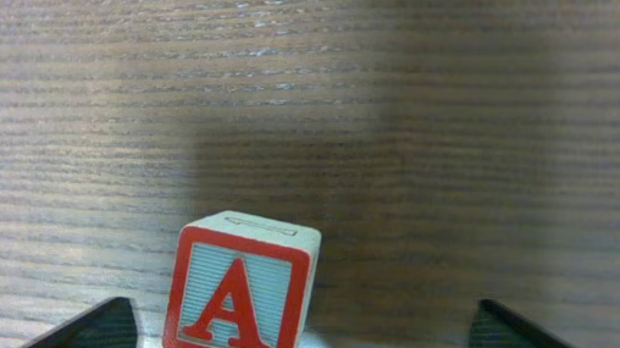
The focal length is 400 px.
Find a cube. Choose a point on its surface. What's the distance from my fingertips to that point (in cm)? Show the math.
Where the fingertips would meet: at (295, 320), depth ≈ 9.5 cm
Cube: at (245, 258), depth ≈ 8.5 cm
Ahead = object depth - fingertip depth = 8.5 - 9.5 = -1.0 cm
Right of the fingertips ≈ -1.1 cm
Down from the fingertips ≈ -1.7 cm
Distance = √(ahead² + right² + down²) = √((-1.0)² + (-1.1)² + (-1.7)²) = 2.3 cm
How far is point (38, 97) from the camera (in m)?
0.123
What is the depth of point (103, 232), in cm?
12.2
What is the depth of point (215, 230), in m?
0.086
